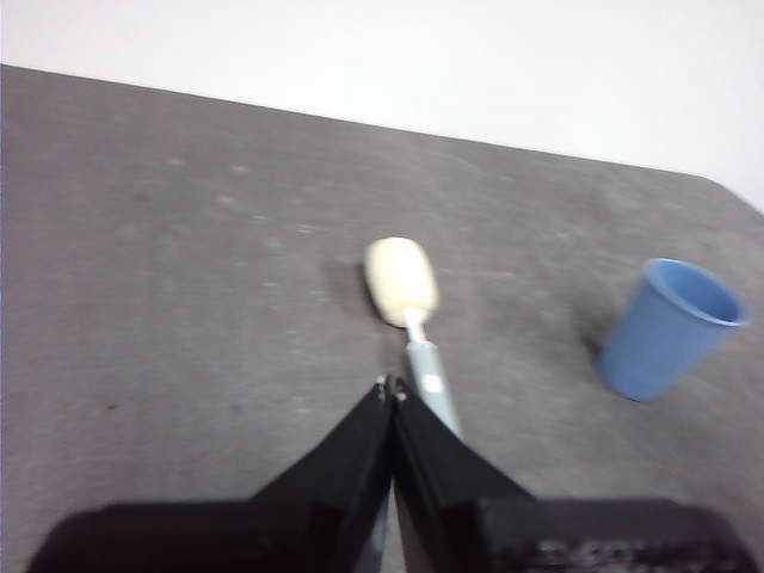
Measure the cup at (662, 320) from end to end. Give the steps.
Actual span ≈ 12.5 cm
Opposite edges: (599, 372), (716, 277)
Apparent span = √((716 − 599)² + (372 − 277)²) = 151 px
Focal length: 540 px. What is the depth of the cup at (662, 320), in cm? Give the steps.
Depth = focal length × actual span / apparent span = 540 × 12.5 / 151 = 44.7 cm
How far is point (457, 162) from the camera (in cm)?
79.8
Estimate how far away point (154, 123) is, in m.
0.630
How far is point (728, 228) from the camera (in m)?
0.899
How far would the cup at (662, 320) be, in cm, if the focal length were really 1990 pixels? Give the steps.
Depth = focal length × actual span / apparent span = 1990 × 12.5 / 151 = 164.7 cm
